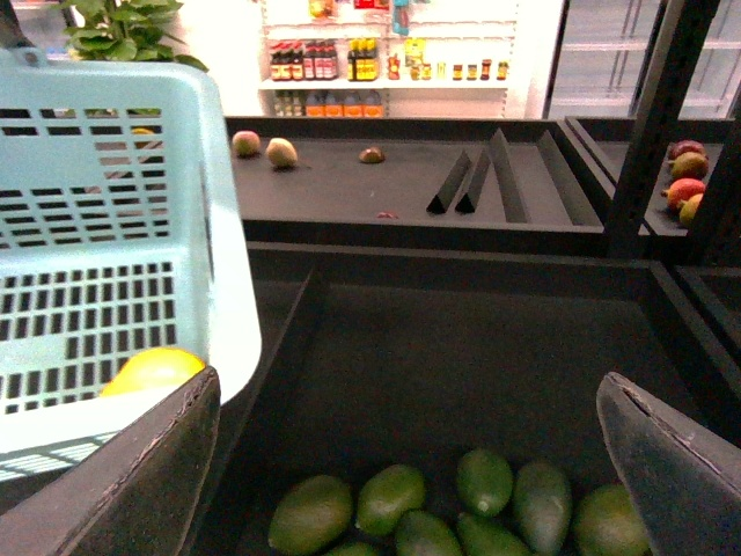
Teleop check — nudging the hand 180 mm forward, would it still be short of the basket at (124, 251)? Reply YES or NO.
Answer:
YES.
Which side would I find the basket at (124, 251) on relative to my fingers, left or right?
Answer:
I'd say left.
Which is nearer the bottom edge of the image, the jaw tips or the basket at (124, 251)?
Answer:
The jaw tips are closer to the bottom edge than the basket at (124, 251).
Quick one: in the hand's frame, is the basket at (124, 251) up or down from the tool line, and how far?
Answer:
Shift 122 mm down.
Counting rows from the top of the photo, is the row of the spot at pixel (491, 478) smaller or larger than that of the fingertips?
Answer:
The row number is larger for the spot at pixel (491, 478).
